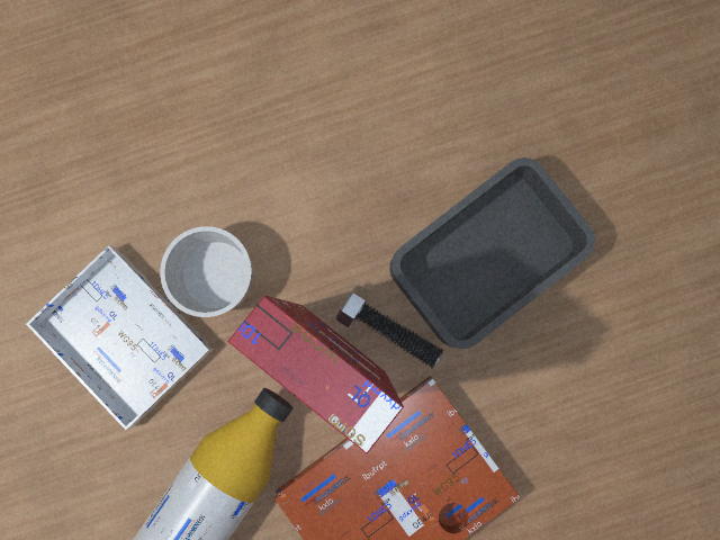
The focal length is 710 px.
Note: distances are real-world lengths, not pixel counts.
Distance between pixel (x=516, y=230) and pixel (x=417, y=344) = 13.6 cm
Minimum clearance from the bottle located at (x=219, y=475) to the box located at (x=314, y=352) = 3.9 cm
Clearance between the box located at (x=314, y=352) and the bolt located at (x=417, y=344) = 0.9 cm
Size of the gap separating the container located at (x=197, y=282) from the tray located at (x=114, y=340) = 1.2 cm
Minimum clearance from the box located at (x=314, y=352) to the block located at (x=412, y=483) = 1.8 cm
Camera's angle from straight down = 4 degrees
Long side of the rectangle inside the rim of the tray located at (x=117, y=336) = 12.0 cm
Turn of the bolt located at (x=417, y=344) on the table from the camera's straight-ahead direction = 60 degrees
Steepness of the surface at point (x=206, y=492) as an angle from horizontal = 7 degrees
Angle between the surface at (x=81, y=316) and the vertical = 90 degrees
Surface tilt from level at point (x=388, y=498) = 0 degrees
